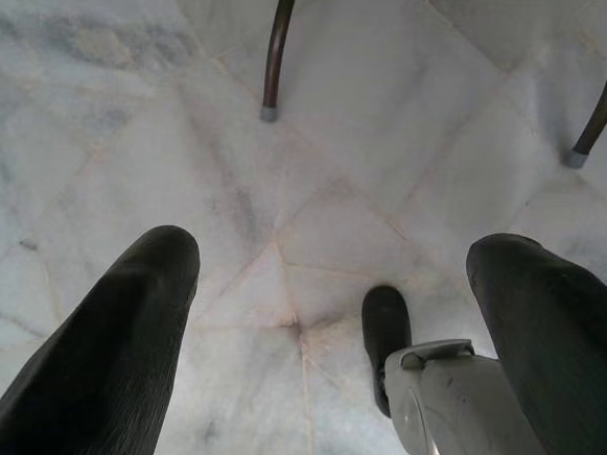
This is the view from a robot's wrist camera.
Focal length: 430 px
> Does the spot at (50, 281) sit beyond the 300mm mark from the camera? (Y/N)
Y
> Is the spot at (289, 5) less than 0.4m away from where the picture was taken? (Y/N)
N
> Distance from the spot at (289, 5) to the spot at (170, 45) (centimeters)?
20.9cm or so.
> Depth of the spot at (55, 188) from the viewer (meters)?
Somewhere near 0.670m.
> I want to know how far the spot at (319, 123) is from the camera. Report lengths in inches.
Close to 25.3in.
